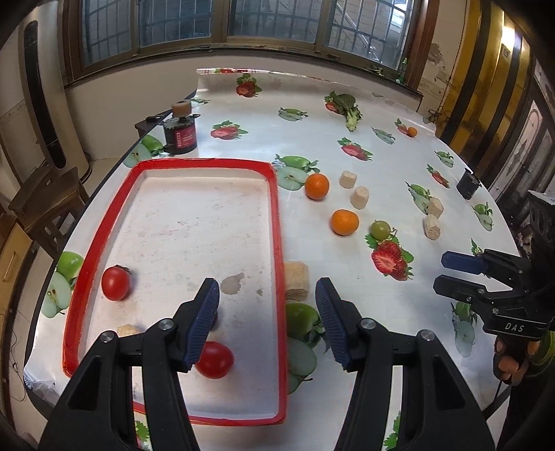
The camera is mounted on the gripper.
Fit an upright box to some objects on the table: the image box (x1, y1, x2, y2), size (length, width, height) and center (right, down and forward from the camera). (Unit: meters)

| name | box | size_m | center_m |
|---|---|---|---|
| orange fruit | [330, 209, 359, 236] | [0.035, 0.023, 0.028] | [0.082, 0.000, 0.258] |

